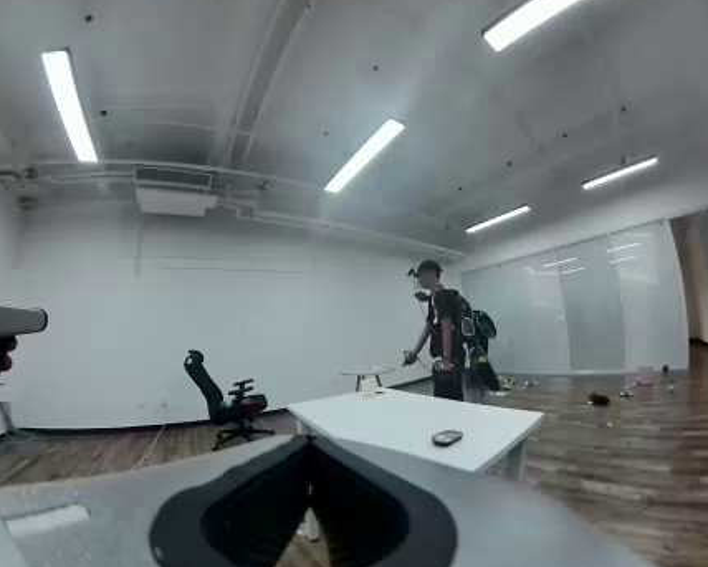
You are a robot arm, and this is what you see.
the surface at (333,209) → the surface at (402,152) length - 1.3 meters.
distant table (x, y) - (402,417)
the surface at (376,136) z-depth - 1.9 meters.
